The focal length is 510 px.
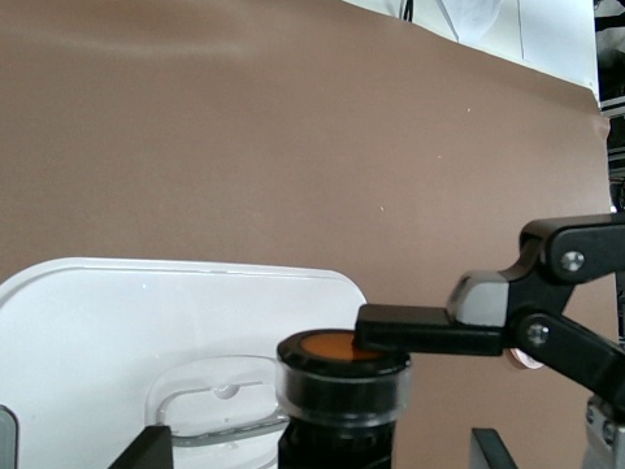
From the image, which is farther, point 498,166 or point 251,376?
point 498,166

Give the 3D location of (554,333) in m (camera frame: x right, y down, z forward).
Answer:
(0.064, 0.026, 0.128)

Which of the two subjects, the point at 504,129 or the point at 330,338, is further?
the point at 504,129

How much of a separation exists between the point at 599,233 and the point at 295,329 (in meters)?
0.328

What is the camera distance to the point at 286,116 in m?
0.632

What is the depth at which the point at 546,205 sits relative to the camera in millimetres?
1017

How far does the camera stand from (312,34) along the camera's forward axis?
668 mm

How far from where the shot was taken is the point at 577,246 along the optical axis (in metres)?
0.130

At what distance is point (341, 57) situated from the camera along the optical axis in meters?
0.695

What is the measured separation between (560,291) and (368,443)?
6.7 cm

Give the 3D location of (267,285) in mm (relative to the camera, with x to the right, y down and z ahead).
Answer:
(-37, 42, 419)

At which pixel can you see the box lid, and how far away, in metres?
(127, 325), 0.346 metres

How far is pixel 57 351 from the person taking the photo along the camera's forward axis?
1.045 ft

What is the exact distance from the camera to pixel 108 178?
49.8cm

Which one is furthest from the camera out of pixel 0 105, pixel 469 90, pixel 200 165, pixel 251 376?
pixel 469 90

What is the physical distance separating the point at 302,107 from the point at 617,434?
1.880 ft

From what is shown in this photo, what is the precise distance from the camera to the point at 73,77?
0.488m

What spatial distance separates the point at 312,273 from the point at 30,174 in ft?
0.852

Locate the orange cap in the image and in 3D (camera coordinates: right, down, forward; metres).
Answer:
[334, 347], at (0.006, 0.032, 0.143)
